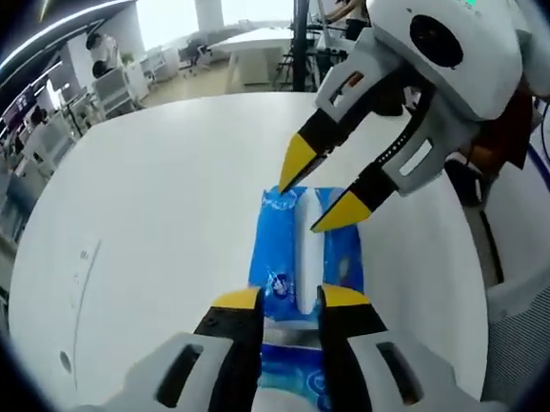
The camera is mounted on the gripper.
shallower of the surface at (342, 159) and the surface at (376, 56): the surface at (376, 56)
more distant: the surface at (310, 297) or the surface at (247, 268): the surface at (247, 268)
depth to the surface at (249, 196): 260mm
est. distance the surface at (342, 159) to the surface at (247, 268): 208mm
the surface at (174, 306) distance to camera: 179mm
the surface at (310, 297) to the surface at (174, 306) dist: 149mm
